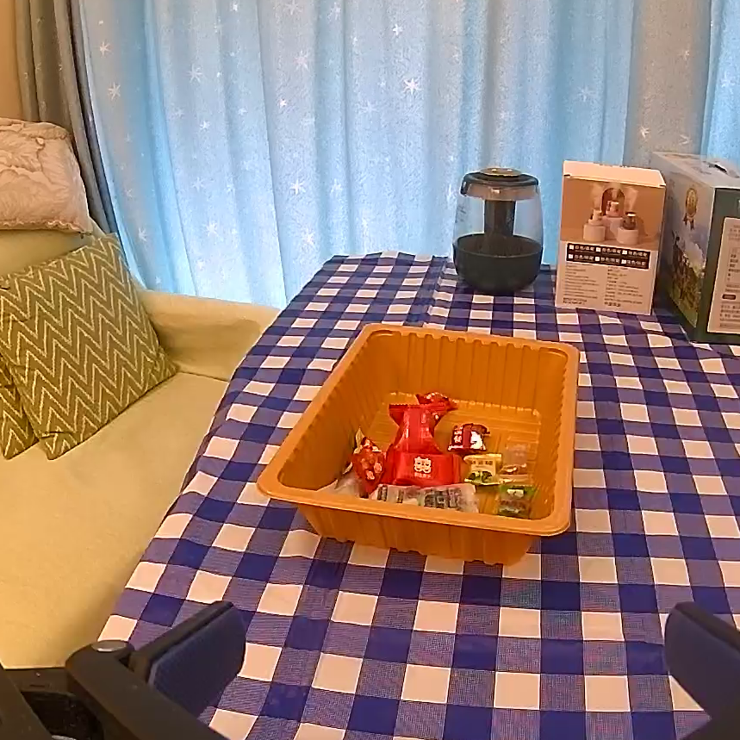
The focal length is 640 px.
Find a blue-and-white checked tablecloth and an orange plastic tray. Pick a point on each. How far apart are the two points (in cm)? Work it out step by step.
Blue-and-white checked tablecloth: at (731, 510), depth ≈ 51.0 cm
Orange plastic tray: at (473, 351), depth ≈ 62.0 cm
Offset across the image ≈ 26.3 cm
Depth offset = 62.0 − 51.0 = 11.0 cm
Straight-line distance = √(offset across the image² + depth offset²) = √(26.3² + 11.0²) = 28.5 cm
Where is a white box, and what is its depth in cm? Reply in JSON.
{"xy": [611, 239], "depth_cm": 78.2}
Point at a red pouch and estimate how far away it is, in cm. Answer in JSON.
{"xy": [419, 458], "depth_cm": 51.5}
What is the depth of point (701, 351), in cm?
73.1
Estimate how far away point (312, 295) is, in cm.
86.3
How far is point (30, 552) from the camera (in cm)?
88.7
